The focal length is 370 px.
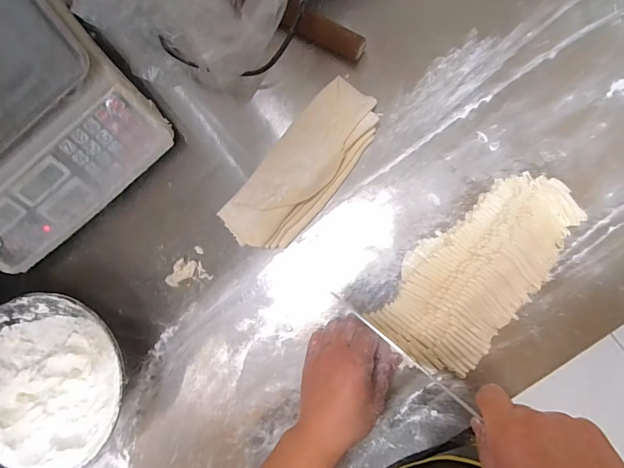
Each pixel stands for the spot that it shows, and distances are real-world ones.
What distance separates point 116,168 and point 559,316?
55.0cm

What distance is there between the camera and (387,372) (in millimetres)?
401

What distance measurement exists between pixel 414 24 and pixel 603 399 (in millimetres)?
1230

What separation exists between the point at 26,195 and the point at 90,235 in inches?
3.24

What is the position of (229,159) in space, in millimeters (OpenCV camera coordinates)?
(-113, -102, 513)

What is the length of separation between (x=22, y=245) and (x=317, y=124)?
400 mm

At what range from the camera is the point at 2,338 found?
0.443 metres

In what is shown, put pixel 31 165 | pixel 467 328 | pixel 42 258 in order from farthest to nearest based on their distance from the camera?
pixel 42 258 > pixel 31 165 > pixel 467 328

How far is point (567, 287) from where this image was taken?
40.7 centimetres

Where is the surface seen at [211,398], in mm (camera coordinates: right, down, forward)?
(-124, 204, 465)

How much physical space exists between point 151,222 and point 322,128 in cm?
25.6

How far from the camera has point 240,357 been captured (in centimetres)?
46.5

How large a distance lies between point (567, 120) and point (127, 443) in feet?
2.164

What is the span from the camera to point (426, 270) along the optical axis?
41.9 centimetres

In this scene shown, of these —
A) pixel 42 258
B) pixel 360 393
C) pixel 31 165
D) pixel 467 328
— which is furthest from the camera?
pixel 42 258

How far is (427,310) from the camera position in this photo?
0.415 m

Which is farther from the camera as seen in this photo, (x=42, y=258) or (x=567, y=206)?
(x=42, y=258)

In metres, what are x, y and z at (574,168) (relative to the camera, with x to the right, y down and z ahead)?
(0.301, -0.075, 0.418)

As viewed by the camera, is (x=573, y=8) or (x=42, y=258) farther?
(x=42, y=258)

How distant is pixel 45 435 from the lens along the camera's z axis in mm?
427

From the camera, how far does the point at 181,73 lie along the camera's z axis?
500 millimetres

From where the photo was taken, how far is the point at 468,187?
17.08 inches

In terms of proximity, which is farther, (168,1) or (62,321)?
(62,321)
